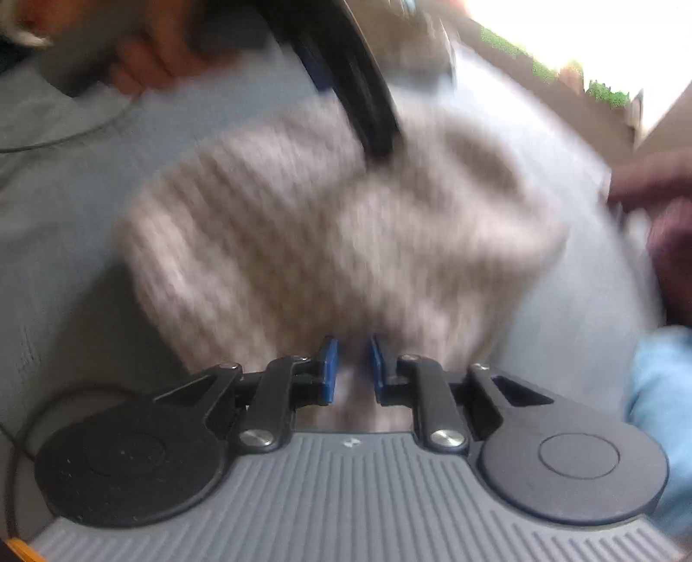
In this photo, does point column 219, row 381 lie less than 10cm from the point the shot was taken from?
yes
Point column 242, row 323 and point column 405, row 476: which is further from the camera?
point column 242, row 323
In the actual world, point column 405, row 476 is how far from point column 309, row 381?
4.8cm
